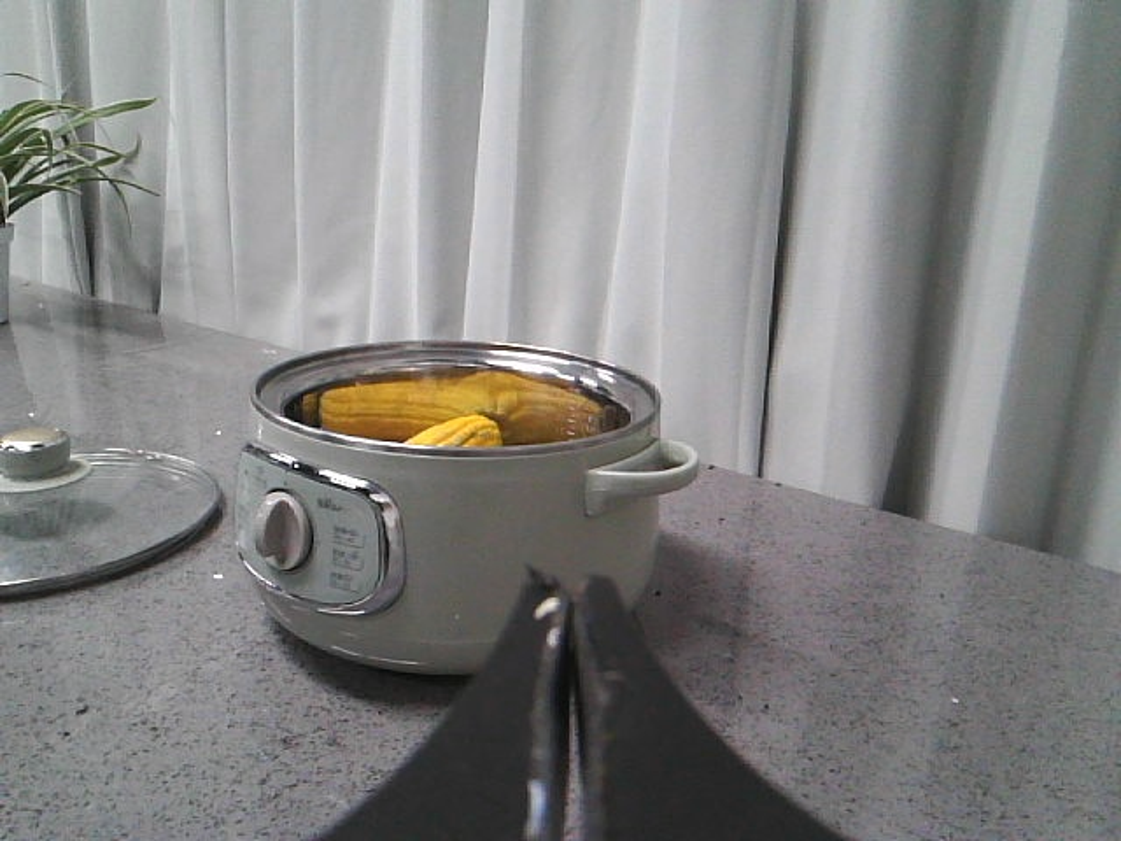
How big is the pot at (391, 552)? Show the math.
True span ~ 22.9 cm
Opposite edges: (235, 507), (657, 507)
Apparent span = 657 - 235 = 422 px
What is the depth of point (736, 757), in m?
0.073
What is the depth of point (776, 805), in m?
0.066
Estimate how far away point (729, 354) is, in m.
0.771
